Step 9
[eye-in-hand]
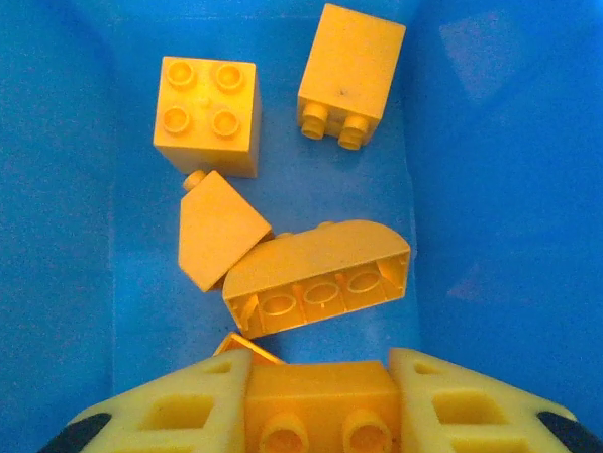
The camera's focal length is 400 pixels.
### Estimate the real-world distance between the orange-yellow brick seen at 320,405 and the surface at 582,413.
5.1 centimetres.

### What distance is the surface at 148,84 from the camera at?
17.2 centimetres.

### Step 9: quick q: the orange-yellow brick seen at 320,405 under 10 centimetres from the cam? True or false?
True.

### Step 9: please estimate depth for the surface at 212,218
13.6 centimetres.

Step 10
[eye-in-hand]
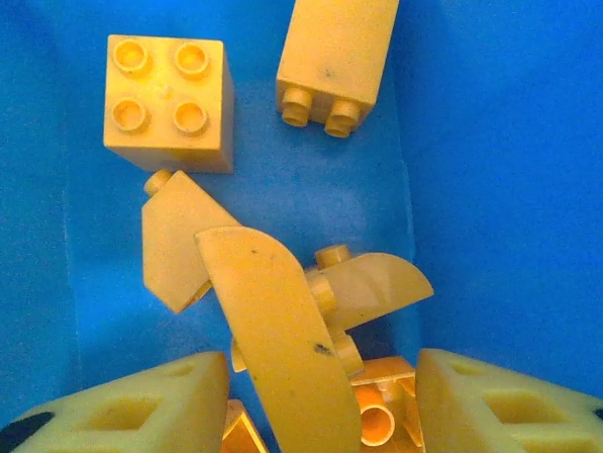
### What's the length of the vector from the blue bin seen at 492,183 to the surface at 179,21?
12.6 centimetres.

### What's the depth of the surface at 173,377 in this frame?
7.8 centimetres.

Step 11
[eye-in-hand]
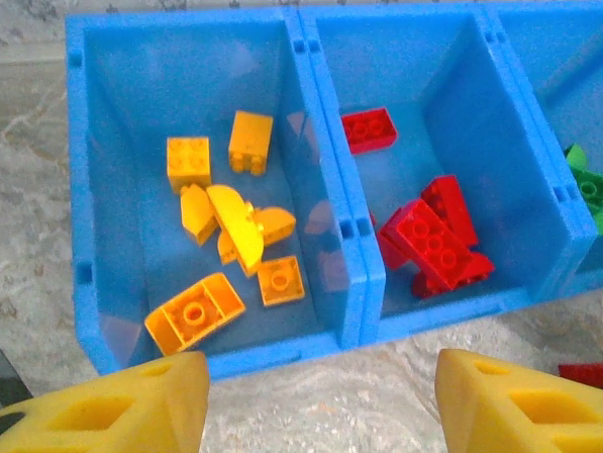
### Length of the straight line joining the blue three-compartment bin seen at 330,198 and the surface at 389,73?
17.9 centimetres.

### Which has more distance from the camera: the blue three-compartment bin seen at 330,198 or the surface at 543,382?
The blue three-compartment bin seen at 330,198.

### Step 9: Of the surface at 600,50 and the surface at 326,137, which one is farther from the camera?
The surface at 326,137.

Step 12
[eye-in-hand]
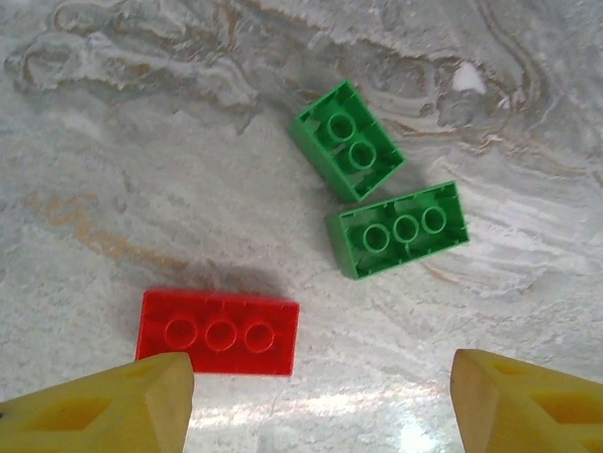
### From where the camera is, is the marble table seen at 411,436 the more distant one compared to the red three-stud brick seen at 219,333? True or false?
True.

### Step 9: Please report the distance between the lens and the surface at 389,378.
8.0 centimetres.

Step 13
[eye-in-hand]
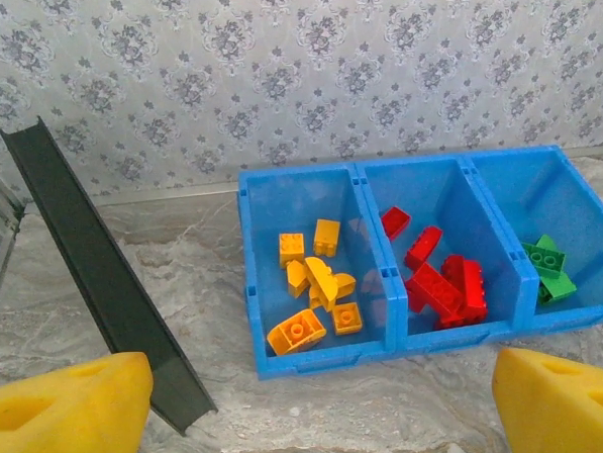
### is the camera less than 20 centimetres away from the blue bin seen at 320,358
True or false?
False.

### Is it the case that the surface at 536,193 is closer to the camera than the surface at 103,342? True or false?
False.

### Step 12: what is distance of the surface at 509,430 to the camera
6.5 centimetres.

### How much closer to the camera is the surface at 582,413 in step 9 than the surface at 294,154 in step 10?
7.5 centimetres.

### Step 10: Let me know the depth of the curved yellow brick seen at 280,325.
8.5 centimetres.

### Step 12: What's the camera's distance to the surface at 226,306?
16.9 centimetres.

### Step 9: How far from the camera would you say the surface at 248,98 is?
13.5 centimetres.

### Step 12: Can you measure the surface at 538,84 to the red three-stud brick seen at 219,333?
23.2 centimetres.

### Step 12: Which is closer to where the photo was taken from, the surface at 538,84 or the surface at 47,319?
The surface at 47,319.

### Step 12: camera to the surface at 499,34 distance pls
22.8 centimetres.

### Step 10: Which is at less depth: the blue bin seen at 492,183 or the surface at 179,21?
The blue bin seen at 492,183.

